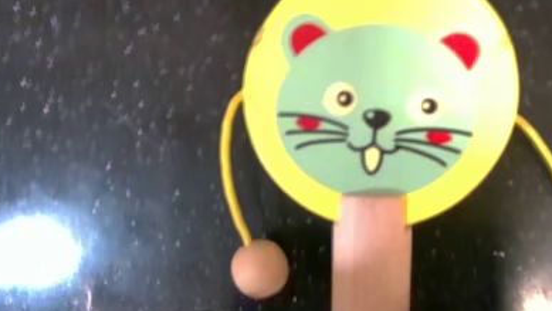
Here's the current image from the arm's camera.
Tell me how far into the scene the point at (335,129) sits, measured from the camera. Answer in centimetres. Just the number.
7.5
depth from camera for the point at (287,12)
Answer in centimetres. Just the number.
7.6
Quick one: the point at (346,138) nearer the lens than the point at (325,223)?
yes
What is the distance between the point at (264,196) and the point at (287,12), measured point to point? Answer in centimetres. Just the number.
3.9
